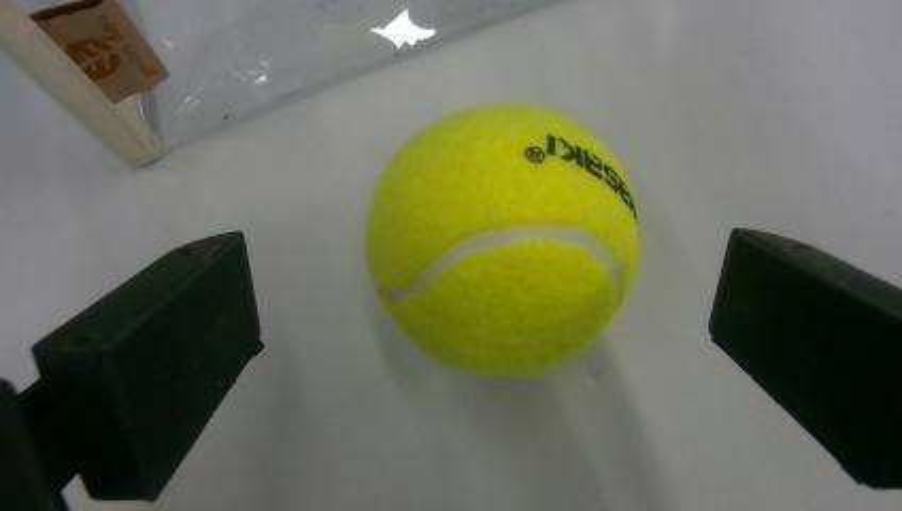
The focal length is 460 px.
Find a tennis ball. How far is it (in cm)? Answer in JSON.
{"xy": [503, 228], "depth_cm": 8.7}
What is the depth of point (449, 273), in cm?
9.1
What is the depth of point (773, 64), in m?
0.16
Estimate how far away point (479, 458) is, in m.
0.14
